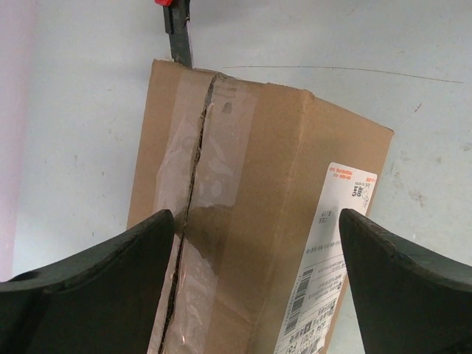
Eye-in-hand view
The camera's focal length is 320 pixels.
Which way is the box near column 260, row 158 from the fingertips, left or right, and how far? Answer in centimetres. I'd say 0.2 centimetres right.
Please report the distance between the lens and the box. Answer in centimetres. The box sits about 12.6 centimetres away.
